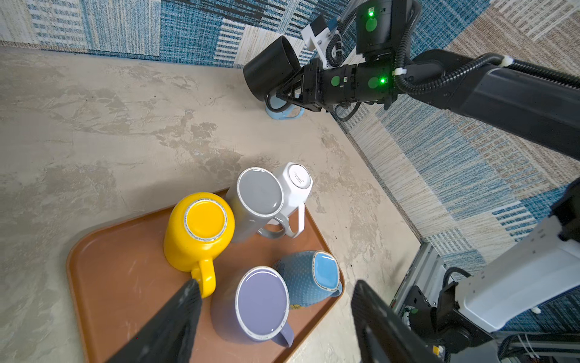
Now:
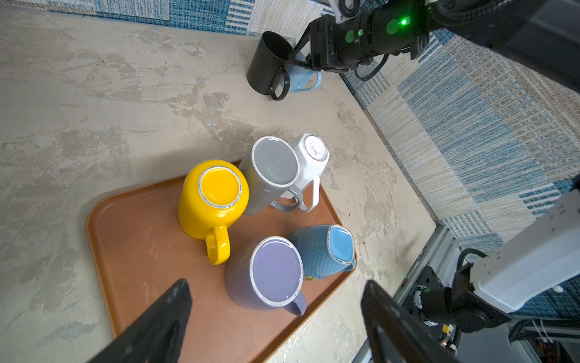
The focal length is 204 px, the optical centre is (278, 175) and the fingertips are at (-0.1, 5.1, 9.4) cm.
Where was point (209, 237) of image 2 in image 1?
[194, 269]
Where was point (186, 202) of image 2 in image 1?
[172, 236]
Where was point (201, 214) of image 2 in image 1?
[186, 248]
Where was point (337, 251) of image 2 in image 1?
[322, 278]
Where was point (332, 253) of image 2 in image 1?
[317, 281]
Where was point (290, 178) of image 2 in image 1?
[275, 208]
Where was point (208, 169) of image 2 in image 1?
[194, 202]
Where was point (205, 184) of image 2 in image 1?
[191, 218]
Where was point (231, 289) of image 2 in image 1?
[217, 323]
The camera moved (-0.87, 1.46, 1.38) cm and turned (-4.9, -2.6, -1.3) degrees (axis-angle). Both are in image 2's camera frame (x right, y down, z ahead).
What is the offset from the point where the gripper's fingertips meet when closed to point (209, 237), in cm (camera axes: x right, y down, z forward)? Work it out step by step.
In image 1: (194, 269)
Lens distortion: small
Without the rotation = (194, 269) rotated by (4.9, 2.6, 1.3) degrees = (205, 246)
Parallax in y = 246 - 237 = 9 px, too small to triangulate
Depth by eye ≈ 26.1 cm
Right of the camera ≈ -8.9 cm
Down from the camera ≈ 7.4 cm
Offset = (right, down, depth) - fingertips = (-8.9, 7.4, 26.1) - (-0.1, 5.1, 9.4) = (-8.8, 2.3, 16.7) cm
Would closing now pinch that exact spot? no
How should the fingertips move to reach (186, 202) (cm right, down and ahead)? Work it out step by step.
In image 1: (172, 236)
Lens distortion: small, but non-square pixels can throw off triangulation
Depth by eye ≈ 23.1 cm
Right of the camera ≈ -10.4 cm
Down from the camera ≈ 2.9 cm
Offset = (right, down, depth) - fingertips = (-10.4, 2.9, 23.1) - (-0.1, 5.1, 9.4) = (-10.3, -2.2, 13.7) cm
Would closing now pinch that exact spot? no
